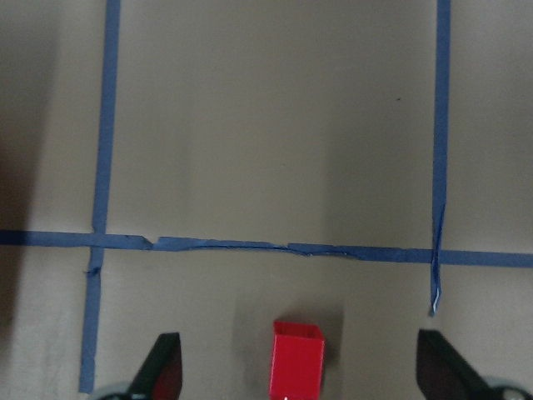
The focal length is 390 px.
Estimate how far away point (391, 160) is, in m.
0.272
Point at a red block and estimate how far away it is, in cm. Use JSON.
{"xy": [298, 342], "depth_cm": 23.5}
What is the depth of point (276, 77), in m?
0.274
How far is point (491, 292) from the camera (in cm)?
27.0
